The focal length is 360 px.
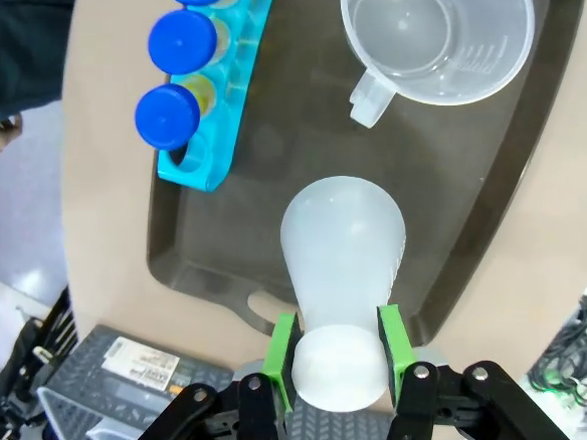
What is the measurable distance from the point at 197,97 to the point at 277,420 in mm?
171

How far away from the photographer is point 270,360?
0.123 metres

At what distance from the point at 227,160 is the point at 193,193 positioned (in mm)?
56

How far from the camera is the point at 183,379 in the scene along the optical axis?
380mm

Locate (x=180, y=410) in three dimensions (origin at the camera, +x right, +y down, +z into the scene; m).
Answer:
(-0.034, 0.056, 0.094)

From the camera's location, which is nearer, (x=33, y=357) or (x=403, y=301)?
(x=403, y=301)

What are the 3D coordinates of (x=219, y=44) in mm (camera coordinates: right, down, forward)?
(-43, -102, 193)

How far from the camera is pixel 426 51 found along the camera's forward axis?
242mm

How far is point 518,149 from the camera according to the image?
25.1 cm

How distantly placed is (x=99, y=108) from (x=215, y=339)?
0.276m

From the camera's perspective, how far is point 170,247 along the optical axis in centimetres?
33.9

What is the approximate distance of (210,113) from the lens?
0.732ft

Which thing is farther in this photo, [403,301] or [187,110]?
[403,301]

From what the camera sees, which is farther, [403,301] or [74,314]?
[74,314]

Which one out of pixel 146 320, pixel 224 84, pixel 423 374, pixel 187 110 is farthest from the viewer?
pixel 146 320

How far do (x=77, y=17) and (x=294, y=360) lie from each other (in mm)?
336

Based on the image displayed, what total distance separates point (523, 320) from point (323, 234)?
30.7 centimetres

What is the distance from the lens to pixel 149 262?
322mm

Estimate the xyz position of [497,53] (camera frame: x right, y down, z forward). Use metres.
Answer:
(0.109, -0.092, 0.163)

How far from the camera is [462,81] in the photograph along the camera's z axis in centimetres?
17.5

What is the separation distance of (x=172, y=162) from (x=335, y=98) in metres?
0.130

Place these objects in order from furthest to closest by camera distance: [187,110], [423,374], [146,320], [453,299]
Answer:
[146,320], [453,299], [187,110], [423,374]

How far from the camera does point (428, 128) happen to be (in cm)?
26.9
